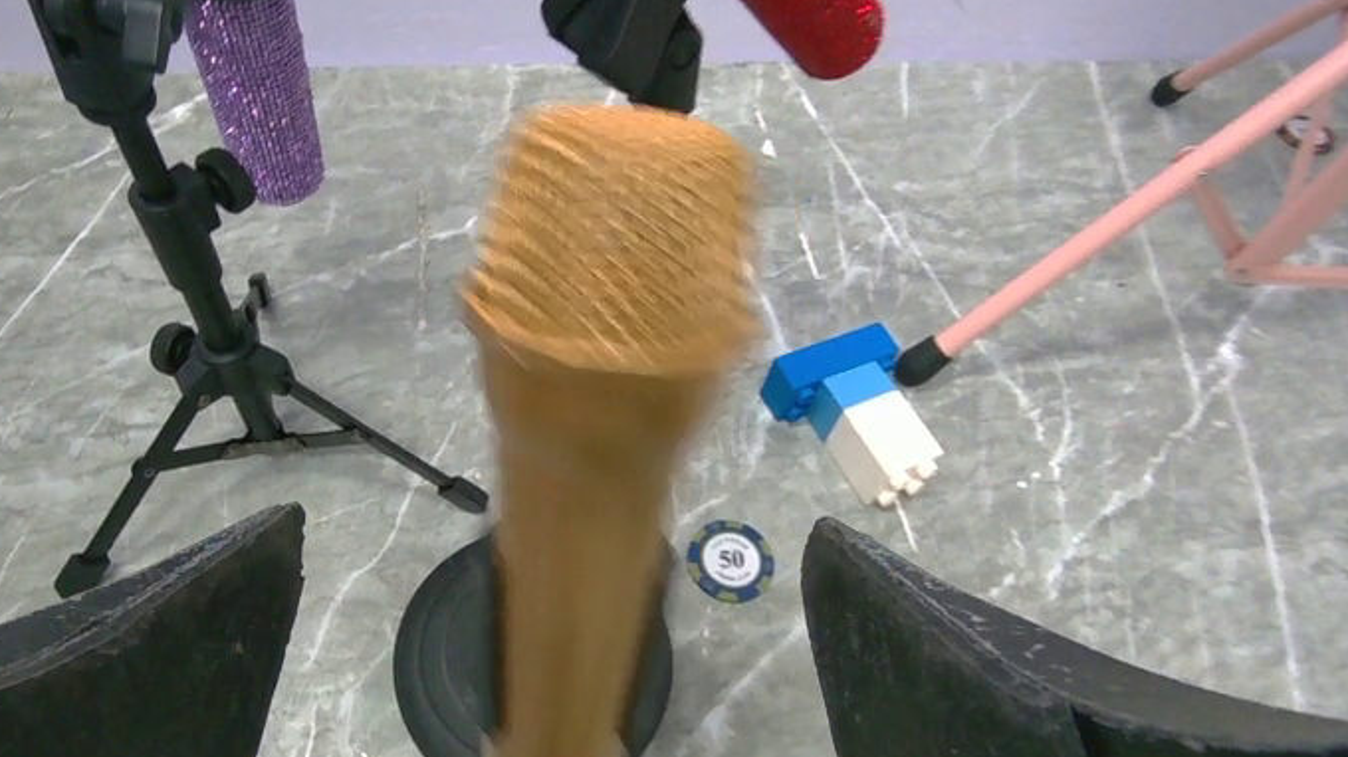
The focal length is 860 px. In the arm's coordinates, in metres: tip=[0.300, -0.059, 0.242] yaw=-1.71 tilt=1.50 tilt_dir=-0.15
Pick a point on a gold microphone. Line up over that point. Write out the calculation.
Gold microphone: pixel (609, 284)
Spot straight below the gripper: (549, 543)
Error right in the picture ≈ 0.005 m
Error up in the picture ≈ 0.020 m
Picture right, in the arm's axes = (cos(yaw), sin(yaw)) = (cos(-1.71), sin(-1.71)) = (-0.139, -0.990)
Picture up, in the arm's axes = (-sin(yaw), cos(yaw)) = (0.990, -0.139)
Move = error right × picture right + error up × picture up = 0.005 × (-0.139, -0.990) + 0.020 × (0.990, -0.139) = (0.019, -0.008) m
Target = tip + move = (0.300, -0.059) + (0.019, -0.008) = (0.319, -0.067) m
Length of the move = √(0.019² + (-0.008)²) = 0.021 m
Lined up to begin with (within 0.02 m)? 0.021 ≥ 0.02, so no
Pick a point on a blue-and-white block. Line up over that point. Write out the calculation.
Blue-and-white block: pixel (883, 446)
Spot straight below the gripper: (549, 543)
Error right in the picture ≈ 0.160 m
Error up in the picture ≈ 0.150 m
Picture right, in the arm's axes = (cos(yaw), sin(yaw)) = (cos(-1.71), sin(-1.71)) = (-0.139, -0.990)
Picture up, in the arm's axes = (-sin(yaw), cos(yaw)) = (0.990, -0.139)
Move = error right × picture right + error up × picture up = 0.160 × (-0.139, -0.990) + 0.150 × (0.990, -0.139) = (0.126, -0.179) m
Target = tip + move = (0.300, -0.059) + (0.126, -0.179) = (0.426, -0.238) m
Length of the move = √(0.126² + (-0.179)²) = 0.219 m
Lined up to begin with (within 0.02 m)? 0.219 ≥ 0.02, so no
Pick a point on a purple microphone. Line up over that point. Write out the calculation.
Purple microphone: pixel (240, 30)
Spot straight below the gripper: (549, 543)
Error right in the picture ≈ -0.108 m
Error up in the picture ≈ 0.201 m
Picture right, in the arm's axes = (cos(yaw), sin(yaw)) = (cos(-1.71), sin(-1.71)) = (-0.139, -0.990)
Picture up, in the arm's axes = (-sin(yaw), cos(yaw)) = (0.990, -0.139)
Move = error right × picture right + error up × picture up = -0.108 × (-0.139, -0.990) + 0.201 × (0.990, -0.139) = (0.214, 0.079) m
Target = tip + move = (0.300, -0.059) + (0.214, 0.079) = (0.514, 0.020) m
Length of the move = √(0.214² + 0.079²) = 0.228 m
Lined up to begin with (within 0.02 m)? 0.228 ≥ 0.02, so no
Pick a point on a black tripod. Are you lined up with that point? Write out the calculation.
Black tripod: pixel (108, 0)
Spot straight below the gripper: (549, 543)
Error right in the picture ≈ -0.115 m
Error up in the picture ≈ 0.135 m
Picture right, in the arm's axes = (cos(yaw), sin(yaw)) = (cos(-1.71), sin(-1.71)) = (-0.139, -0.990)
Picture up, in the arm's axes = (-sin(yaw), cos(yaw)) = (0.990, -0.139)
Move = error right × picture right + error up × picture up = -0.115 × (-0.139, -0.990) + 0.135 × (0.990, -0.139) = (0.150, 0.095) m
Target = tip + move = (0.300, -0.059) + (0.150, 0.095) = (0.450, 0.036) m
Length of the move = √(0.150² + 0.095²) = 0.178 m
Lined up (within 0.02 m)? 0.178 ≥ 0.02, so no
